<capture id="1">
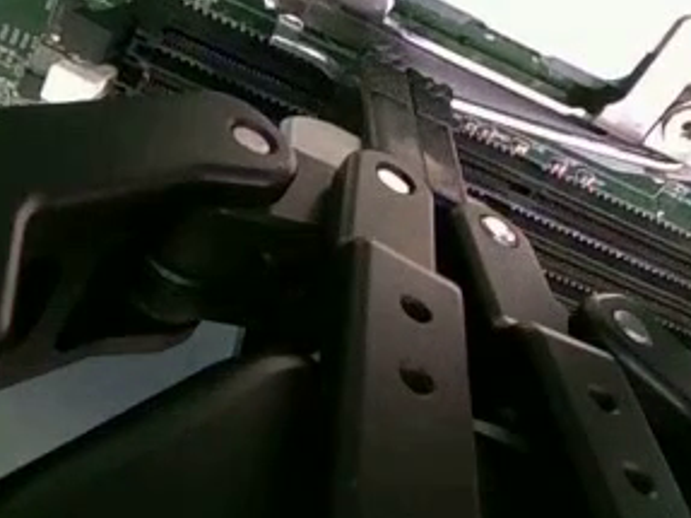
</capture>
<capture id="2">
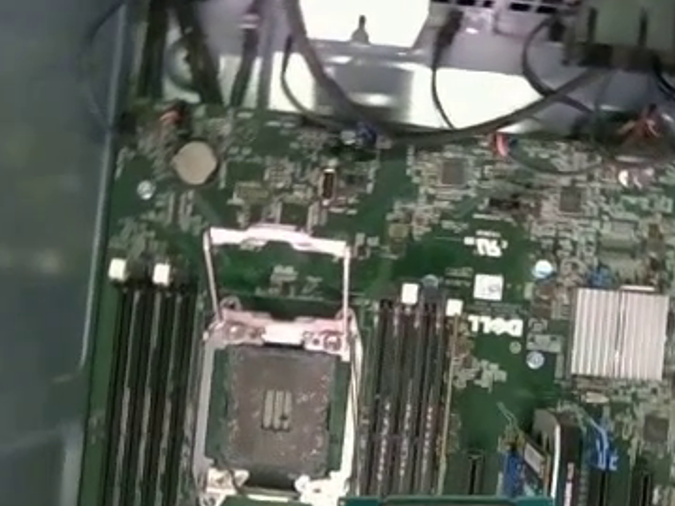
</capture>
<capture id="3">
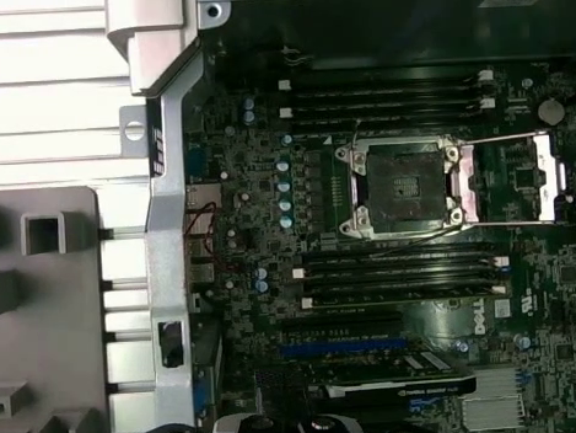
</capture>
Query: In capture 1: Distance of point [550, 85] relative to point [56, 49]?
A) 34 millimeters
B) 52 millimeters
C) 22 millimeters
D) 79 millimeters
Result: D)
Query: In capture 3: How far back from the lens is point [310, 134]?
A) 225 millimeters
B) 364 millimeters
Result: B)
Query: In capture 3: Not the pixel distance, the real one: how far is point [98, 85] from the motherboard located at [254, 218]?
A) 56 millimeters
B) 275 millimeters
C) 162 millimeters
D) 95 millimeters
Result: C)
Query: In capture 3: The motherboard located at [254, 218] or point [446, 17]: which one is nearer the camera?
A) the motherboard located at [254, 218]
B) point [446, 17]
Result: B)
